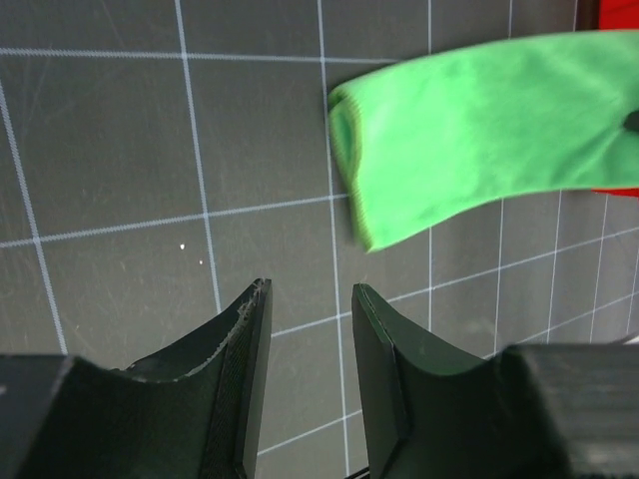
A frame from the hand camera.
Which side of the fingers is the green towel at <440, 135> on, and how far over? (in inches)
Right by 4.5 in
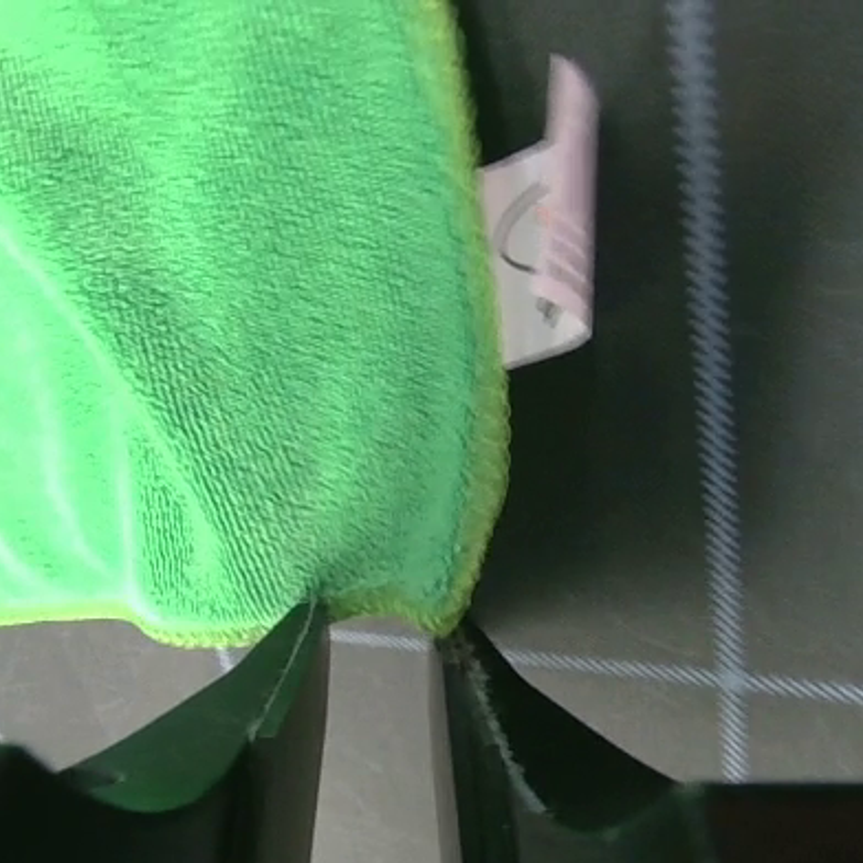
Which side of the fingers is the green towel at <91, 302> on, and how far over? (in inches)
Left by 1.9 in
